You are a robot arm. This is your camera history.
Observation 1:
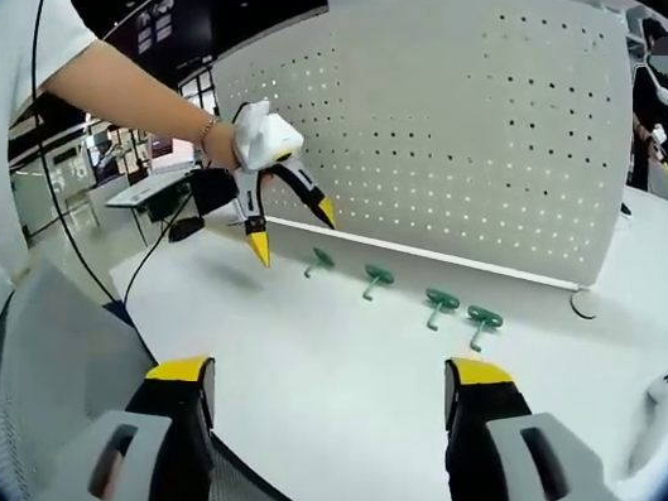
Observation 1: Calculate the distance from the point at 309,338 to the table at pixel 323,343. 0.7 inches
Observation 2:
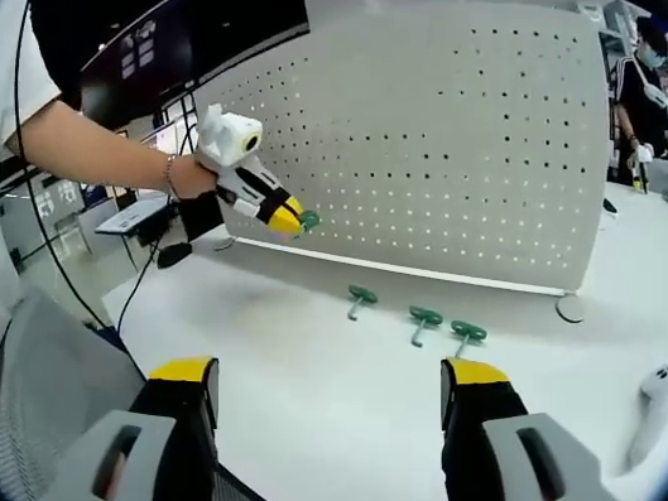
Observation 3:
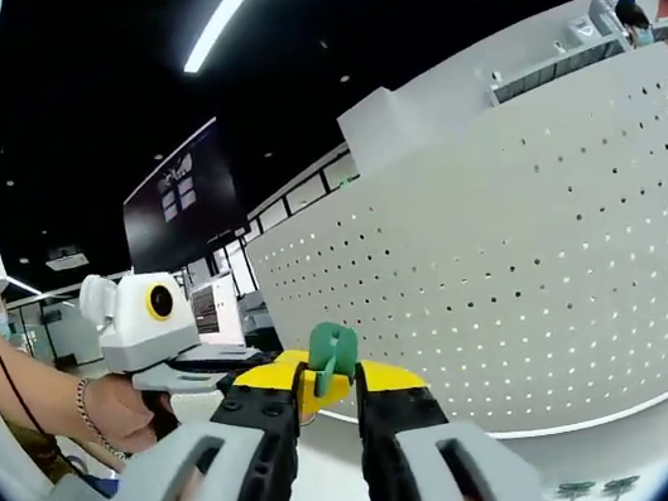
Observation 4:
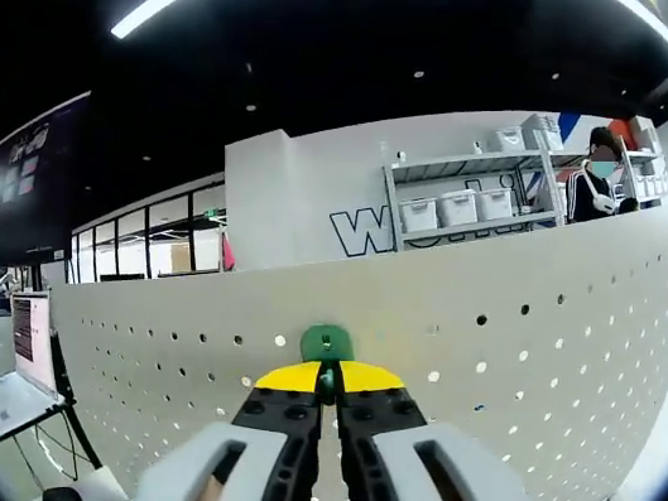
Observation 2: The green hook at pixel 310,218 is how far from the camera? 13.5 inches
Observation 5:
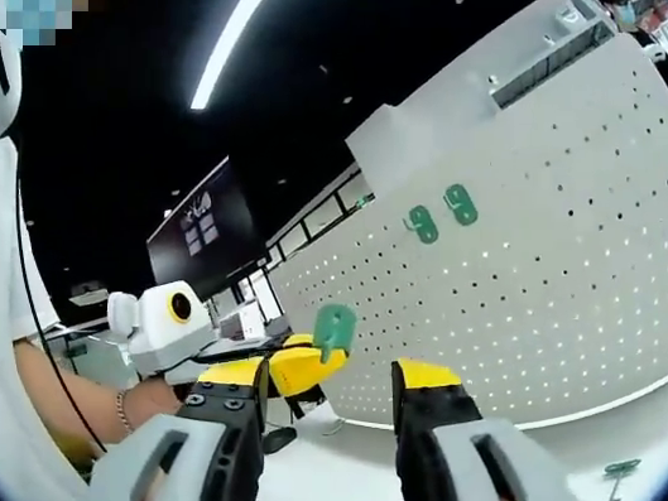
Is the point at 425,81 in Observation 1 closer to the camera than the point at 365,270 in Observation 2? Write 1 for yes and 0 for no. 1
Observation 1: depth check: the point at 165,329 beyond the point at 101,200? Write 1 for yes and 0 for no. 0
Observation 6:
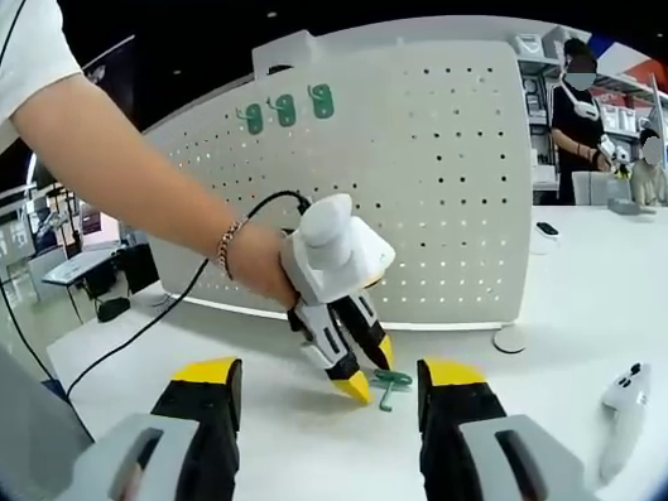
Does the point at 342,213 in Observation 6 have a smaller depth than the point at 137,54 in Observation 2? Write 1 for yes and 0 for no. 1
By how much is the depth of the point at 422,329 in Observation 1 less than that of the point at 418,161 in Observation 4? 69.1 inches
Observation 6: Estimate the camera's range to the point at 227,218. 8.9 inches
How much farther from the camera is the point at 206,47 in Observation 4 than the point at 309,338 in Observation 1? 48.7 inches
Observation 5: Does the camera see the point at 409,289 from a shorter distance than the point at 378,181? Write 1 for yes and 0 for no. 1
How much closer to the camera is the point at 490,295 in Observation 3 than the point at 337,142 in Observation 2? 5.1 inches
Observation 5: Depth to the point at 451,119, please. 91.5 inches
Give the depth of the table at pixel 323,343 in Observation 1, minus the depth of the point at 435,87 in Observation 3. -78.4 inches
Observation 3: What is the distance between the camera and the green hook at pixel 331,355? 4.6 inches
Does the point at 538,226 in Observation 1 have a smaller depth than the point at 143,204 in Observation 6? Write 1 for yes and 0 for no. 0
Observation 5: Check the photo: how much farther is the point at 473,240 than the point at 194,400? 7.3 inches
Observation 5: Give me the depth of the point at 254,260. 27.9 inches
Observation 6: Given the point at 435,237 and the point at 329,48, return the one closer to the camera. the point at 435,237
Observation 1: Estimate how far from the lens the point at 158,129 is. 10.7 inches
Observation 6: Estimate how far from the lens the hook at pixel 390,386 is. 10.3 inches
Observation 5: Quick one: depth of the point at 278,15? 57.9 inches
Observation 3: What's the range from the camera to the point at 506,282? 8.4 inches
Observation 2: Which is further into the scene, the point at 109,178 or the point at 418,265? the point at 418,265
